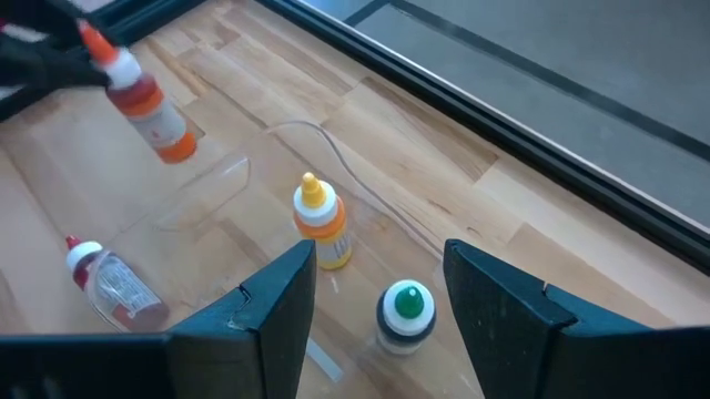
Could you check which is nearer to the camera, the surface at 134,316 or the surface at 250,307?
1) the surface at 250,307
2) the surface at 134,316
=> 1)
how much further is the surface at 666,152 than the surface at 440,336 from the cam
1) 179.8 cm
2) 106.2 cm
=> 2)
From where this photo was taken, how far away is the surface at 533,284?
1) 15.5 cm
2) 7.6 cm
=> 2)
